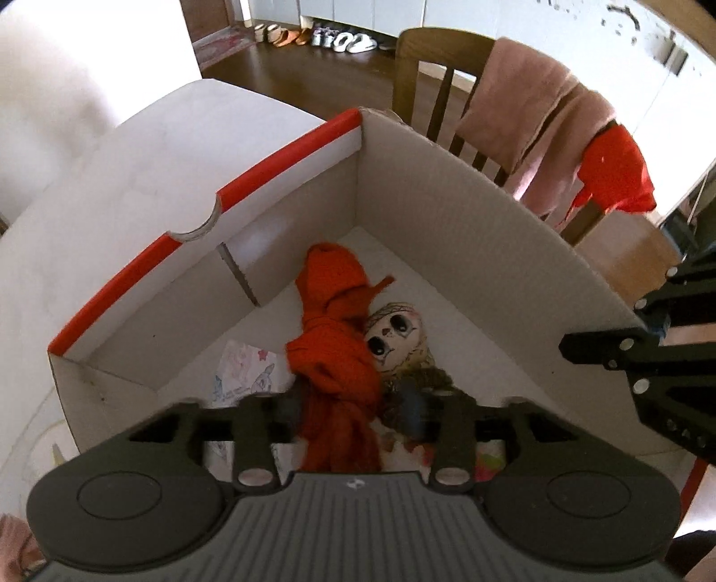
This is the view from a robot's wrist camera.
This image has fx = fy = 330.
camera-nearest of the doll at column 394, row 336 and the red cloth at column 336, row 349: the red cloth
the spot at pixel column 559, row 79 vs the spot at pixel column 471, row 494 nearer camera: the spot at pixel column 471, row 494
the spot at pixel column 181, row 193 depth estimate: 27.2 cm
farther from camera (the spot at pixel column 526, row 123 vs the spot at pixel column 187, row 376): the spot at pixel column 526, row 123
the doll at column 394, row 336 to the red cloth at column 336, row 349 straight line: 4.6 cm
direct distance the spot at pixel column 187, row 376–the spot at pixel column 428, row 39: 55.6 cm
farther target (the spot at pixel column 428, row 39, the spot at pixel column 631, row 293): the spot at pixel column 631, row 293
